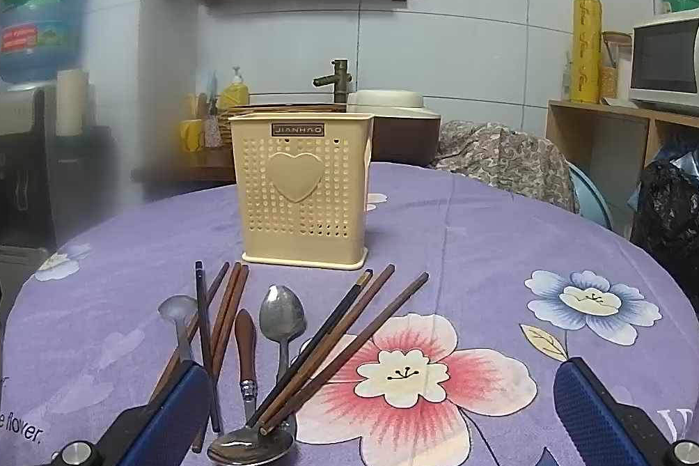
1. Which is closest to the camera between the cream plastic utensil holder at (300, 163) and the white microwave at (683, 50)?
cream plastic utensil holder
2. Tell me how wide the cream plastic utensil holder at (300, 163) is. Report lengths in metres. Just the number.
0.135
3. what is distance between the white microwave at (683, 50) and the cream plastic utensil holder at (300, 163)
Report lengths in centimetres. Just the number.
95.8
